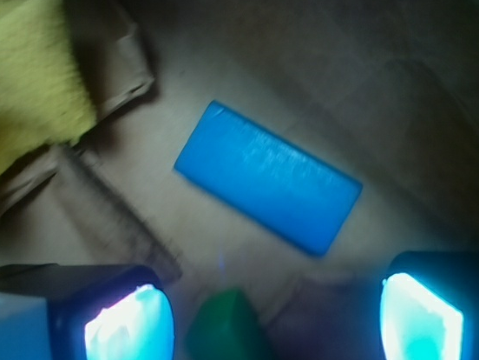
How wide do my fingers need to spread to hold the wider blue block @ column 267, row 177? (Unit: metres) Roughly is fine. Close to 0.03 m.
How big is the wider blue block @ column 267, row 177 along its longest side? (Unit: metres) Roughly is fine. 0.06 m end to end.
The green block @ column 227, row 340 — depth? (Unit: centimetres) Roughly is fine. Approximately 8 cm.
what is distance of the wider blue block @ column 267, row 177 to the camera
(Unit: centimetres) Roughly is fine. I'd estimate 10 cm.
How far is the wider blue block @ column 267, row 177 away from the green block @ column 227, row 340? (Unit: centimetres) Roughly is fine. ~5 cm
